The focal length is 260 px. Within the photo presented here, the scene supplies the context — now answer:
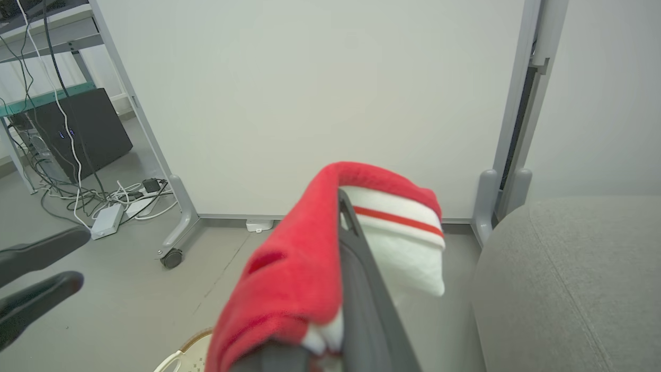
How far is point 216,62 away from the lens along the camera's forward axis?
0.63 metres

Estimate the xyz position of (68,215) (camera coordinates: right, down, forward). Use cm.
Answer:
(-124.8, 14.3, 117.0)

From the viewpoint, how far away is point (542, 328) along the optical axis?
0.27 metres

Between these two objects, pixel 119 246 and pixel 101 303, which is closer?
pixel 101 303

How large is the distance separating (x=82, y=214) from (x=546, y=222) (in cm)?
169.0

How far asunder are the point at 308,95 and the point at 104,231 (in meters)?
1.03

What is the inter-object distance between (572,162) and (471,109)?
295mm

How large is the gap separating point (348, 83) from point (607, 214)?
1.682ft

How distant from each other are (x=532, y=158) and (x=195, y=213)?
3.454ft

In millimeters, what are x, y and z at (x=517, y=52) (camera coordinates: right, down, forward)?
(384, -274, 515)

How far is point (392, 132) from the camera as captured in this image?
652 mm

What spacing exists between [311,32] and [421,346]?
2.361ft

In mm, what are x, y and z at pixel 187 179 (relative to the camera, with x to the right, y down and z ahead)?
(-482, -22, 859)

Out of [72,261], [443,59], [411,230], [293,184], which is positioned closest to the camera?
[411,230]

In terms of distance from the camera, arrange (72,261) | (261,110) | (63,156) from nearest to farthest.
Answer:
1. (261,110)
2. (72,261)
3. (63,156)

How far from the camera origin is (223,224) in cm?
98.9

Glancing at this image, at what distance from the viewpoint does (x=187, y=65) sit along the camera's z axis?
64.9 centimetres

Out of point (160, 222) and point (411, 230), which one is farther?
point (160, 222)

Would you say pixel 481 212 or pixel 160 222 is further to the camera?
pixel 160 222

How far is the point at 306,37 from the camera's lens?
22.41 inches

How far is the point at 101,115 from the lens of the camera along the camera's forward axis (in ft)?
5.49

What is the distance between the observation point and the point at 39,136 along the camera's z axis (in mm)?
1250

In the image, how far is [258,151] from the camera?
2.465 feet
